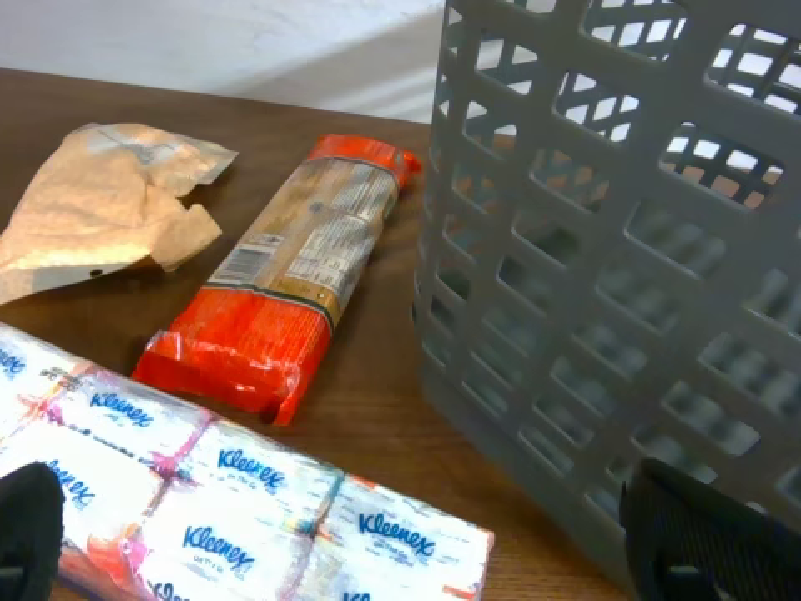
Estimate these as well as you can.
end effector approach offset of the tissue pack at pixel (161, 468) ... 0.066m
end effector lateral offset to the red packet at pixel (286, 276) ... 0.045m to the left
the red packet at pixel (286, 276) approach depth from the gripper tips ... 0.227m
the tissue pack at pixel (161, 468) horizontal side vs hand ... Left
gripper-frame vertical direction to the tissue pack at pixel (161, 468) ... Down
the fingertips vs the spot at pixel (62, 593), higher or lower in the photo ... Higher
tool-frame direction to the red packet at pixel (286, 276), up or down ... Down
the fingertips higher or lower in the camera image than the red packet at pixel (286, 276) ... Lower
